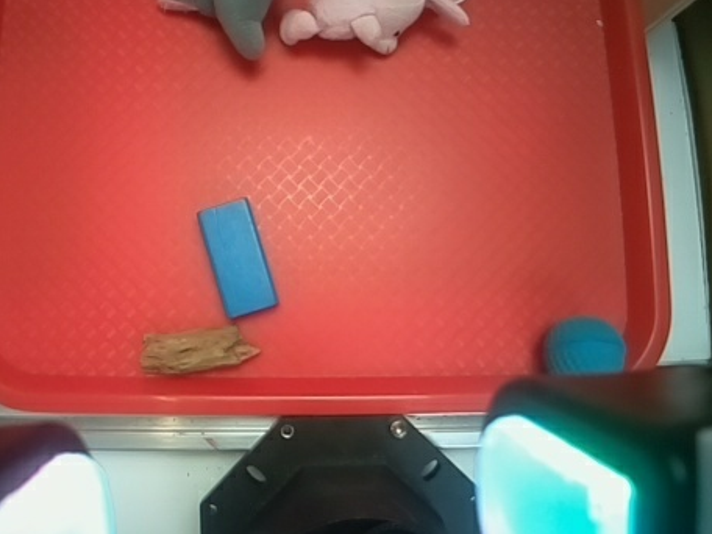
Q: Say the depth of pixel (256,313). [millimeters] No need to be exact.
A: 306 millimeters.
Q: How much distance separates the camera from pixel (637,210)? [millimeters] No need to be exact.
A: 333 millimeters.
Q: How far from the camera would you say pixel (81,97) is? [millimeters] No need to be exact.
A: 308 millimeters.
